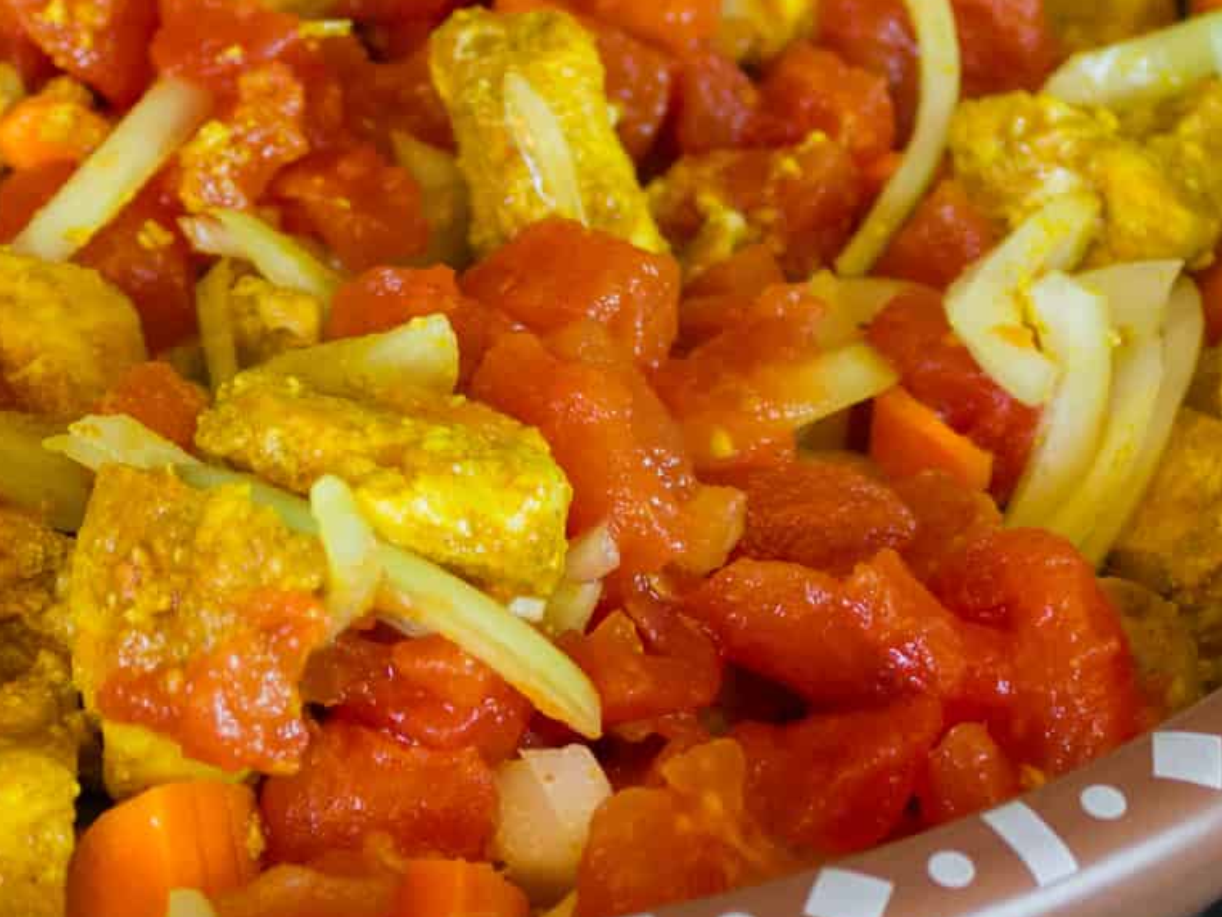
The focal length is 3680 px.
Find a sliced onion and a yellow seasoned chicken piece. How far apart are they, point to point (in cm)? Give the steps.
Sliced onion: pixel (402, 575), depth ≈ 39.1 cm
Yellow seasoned chicken piece: pixel (410, 469), depth ≈ 39.2 cm
Difference in the image plane ≈ 1.1 cm
Depth difference = 39.2 − 39.1 = 0.1 cm
Distance = √(difference in the image plane² + depth difference²) = √(1.1² + 0.1²) = 1.1 cm
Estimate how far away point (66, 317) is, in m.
0.436
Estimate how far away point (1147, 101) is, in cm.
48.6
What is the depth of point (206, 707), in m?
0.381
